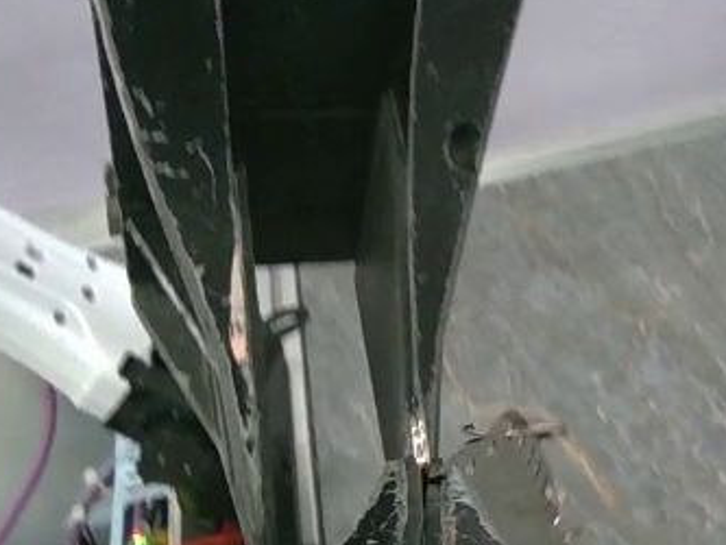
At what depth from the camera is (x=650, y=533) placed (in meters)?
0.494

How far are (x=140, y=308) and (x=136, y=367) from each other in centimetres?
23.3

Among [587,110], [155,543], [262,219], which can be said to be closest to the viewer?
[262,219]

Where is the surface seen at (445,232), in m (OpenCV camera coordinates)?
(0.017, -0.008, 0.186)

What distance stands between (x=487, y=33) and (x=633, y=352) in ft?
1.444

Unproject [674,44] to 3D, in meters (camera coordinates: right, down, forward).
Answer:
(0.246, -0.178, 0.746)

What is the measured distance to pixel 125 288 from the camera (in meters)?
0.472

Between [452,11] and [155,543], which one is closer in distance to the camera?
[452,11]

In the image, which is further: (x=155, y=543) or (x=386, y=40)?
(x=155, y=543)

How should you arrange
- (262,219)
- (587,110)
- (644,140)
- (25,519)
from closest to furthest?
(262,219) < (25,519) < (644,140) < (587,110)

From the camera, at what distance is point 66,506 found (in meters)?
0.592

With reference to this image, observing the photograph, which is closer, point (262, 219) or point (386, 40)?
point (386, 40)

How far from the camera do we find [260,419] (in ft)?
0.604

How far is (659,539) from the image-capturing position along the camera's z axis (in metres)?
0.490

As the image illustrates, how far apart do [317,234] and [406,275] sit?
0.048m

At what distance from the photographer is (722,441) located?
1.715 ft

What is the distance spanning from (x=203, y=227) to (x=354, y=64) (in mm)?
45

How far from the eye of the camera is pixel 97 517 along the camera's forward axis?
1.901 feet

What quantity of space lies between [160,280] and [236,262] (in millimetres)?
39

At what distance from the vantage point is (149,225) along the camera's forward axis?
0.208 meters

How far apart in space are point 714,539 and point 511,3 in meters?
0.398

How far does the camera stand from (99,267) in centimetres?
47.3

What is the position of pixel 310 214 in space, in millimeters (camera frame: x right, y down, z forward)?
(-12, -13, 223)
